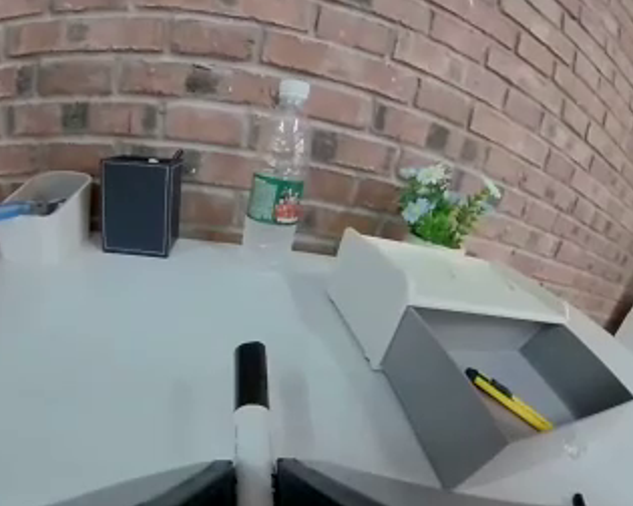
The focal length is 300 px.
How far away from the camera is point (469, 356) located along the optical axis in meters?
0.295

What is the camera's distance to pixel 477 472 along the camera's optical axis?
139 mm

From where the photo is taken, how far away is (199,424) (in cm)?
15.2

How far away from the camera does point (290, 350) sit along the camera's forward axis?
0.248 metres

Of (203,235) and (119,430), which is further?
(203,235)

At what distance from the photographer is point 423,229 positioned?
426 millimetres

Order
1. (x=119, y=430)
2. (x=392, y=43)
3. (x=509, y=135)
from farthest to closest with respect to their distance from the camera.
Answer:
(x=509, y=135) → (x=392, y=43) → (x=119, y=430)

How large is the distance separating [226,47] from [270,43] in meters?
0.060

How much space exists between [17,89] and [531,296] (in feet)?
2.396

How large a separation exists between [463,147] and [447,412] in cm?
49.8

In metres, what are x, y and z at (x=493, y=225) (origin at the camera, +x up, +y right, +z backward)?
(0.064, 0.371, -0.626)

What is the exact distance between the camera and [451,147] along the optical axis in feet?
1.741

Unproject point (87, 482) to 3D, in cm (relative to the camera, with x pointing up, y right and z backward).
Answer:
(-11.1, -10.8, -9.4)

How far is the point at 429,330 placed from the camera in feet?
0.673

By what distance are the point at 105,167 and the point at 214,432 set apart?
0.313 m

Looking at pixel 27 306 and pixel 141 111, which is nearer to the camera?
pixel 27 306

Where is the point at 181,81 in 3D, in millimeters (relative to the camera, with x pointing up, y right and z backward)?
(241, -170, -369)

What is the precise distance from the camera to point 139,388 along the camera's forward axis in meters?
0.162

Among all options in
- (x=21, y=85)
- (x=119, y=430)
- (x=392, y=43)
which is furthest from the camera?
(x=392, y=43)

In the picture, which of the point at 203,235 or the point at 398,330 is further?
the point at 203,235

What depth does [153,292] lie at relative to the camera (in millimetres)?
276

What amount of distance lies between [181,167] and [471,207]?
16.11 inches

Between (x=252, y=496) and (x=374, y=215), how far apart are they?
489mm
